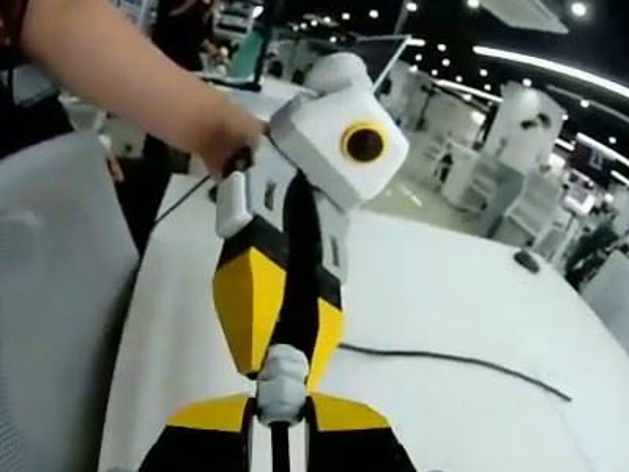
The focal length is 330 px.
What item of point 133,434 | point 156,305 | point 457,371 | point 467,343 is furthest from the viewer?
point 467,343

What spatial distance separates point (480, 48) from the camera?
420.3 centimetres

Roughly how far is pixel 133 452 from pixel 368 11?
5.465 meters

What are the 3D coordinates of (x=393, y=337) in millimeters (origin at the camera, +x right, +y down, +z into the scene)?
(101, 125, 398)

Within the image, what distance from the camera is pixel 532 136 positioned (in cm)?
301.0

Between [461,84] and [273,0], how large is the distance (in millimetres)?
4965

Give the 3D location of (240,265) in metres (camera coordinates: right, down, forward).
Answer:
(-0.030, 0.012, 0.134)

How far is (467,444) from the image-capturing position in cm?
27.8

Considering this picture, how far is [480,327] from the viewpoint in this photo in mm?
486

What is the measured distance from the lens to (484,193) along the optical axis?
11.612 ft

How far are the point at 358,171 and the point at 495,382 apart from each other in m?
0.380

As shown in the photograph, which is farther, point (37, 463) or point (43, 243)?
point (43, 243)

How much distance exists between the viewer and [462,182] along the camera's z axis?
12.861ft

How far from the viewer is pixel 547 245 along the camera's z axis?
2481mm

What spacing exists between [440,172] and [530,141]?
1.572 metres

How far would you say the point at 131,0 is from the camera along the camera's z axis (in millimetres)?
2598

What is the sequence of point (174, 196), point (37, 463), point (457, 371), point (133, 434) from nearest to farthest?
1. point (37, 463)
2. point (133, 434)
3. point (457, 371)
4. point (174, 196)

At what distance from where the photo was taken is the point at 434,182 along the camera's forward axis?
4.566 m

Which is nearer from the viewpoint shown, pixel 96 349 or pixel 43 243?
pixel 43 243

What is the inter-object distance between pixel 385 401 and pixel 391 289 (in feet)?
0.697

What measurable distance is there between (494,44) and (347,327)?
17.552ft

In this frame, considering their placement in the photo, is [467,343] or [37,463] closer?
[37,463]

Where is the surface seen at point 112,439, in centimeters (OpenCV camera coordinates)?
(-14.0, 15.1, 17.6)
